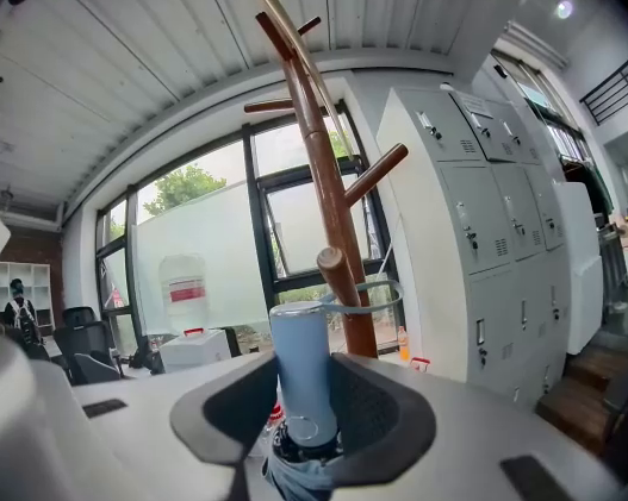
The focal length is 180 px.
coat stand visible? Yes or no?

yes

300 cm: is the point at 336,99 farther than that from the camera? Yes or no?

no

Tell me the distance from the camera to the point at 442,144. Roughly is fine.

61 cm.

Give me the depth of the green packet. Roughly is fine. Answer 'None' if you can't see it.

None

